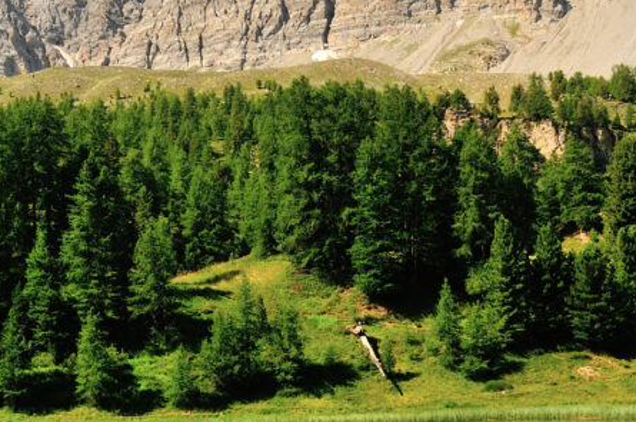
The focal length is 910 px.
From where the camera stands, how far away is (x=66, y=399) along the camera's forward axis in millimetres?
68004

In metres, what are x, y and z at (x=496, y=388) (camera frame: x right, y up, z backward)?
(13.69, -13.78, -71.92)

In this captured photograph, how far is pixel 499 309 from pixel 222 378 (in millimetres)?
24066

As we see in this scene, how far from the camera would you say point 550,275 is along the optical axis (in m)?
81.0

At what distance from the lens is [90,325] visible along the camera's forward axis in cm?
6988

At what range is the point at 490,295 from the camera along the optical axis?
3033 inches

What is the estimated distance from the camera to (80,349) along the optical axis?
224ft

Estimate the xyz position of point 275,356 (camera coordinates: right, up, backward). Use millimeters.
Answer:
(-3392, -11277, -69936)

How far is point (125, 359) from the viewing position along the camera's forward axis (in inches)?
2899

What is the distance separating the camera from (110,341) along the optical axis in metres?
76.7

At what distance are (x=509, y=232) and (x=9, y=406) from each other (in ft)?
145

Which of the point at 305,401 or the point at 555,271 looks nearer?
the point at 305,401

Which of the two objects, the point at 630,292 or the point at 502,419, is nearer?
the point at 502,419

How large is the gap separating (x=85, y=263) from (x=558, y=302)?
40733 millimetres

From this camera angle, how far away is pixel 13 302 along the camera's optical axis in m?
74.7

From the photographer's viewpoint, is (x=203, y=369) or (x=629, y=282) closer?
(x=203, y=369)

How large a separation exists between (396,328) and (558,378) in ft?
45.7

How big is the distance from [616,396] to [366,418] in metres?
20.1

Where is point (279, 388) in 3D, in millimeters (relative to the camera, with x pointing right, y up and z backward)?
(-3047, -13627, -69595)

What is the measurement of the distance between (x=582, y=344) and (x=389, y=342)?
17109 mm

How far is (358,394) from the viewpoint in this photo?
69.4 m
